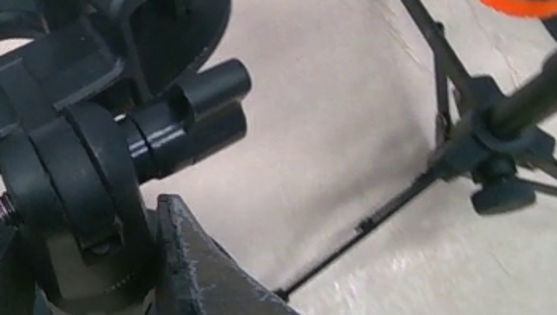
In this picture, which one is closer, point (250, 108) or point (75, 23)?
point (75, 23)

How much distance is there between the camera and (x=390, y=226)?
33.0 cm

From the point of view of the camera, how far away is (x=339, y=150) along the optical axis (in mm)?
336

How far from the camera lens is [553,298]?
0.332 metres

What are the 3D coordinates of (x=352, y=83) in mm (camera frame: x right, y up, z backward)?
(34, 37, -346)

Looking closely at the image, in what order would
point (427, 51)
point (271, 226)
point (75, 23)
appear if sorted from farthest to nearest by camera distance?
point (427, 51) → point (271, 226) → point (75, 23)

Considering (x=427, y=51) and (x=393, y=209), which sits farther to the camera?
(x=427, y=51)

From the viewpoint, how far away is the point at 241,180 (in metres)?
0.325

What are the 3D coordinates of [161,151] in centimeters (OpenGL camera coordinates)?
(-2.0, 0.1, -11.4)

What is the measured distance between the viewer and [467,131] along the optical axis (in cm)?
27.5

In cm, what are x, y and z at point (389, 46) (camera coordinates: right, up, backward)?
(5.3, 5.5, -35.3)

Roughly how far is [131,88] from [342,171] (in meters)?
0.219

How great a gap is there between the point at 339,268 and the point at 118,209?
22.2 cm

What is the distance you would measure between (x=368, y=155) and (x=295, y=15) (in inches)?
3.11

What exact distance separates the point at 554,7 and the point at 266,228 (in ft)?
0.500

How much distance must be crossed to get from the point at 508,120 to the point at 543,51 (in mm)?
119

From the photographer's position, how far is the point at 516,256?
0.334 metres

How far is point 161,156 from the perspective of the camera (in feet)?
0.374

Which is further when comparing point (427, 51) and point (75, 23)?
point (427, 51)

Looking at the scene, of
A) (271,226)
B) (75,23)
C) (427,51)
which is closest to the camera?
(75,23)

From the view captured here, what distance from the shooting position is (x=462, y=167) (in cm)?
27.6

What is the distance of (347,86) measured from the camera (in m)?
0.345

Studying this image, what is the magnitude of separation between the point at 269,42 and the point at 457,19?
0.095 meters
